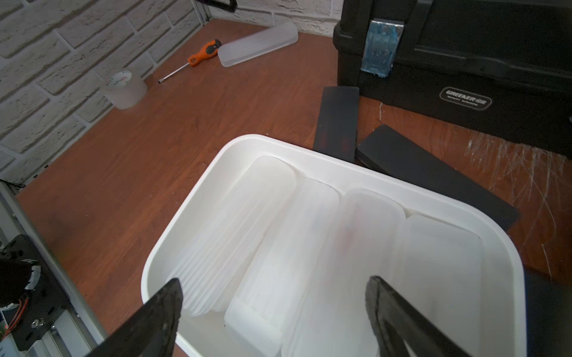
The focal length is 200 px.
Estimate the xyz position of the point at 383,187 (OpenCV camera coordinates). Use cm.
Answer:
(13.4, 1.4, 24.9)

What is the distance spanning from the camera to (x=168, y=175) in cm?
39.2

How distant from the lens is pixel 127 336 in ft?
0.206

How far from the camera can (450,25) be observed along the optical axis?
0.230 m

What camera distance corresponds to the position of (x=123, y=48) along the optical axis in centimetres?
60.1

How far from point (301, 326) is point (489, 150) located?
365mm

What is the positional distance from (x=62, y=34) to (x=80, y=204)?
1.337 ft

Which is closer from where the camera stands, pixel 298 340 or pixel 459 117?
pixel 298 340

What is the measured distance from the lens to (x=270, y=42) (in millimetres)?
533

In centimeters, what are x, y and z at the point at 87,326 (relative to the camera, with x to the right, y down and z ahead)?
(-27.7, 20.7, 29.4)

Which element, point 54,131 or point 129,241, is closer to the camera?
point 129,241

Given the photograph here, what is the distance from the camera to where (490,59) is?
0.228m

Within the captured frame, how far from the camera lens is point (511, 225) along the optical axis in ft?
0.798

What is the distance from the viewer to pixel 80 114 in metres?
0.565

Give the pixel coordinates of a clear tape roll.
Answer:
(124, 87)

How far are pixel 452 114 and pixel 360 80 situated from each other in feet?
0.497

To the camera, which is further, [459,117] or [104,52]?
[104,52]

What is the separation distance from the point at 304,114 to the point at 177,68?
407 mm
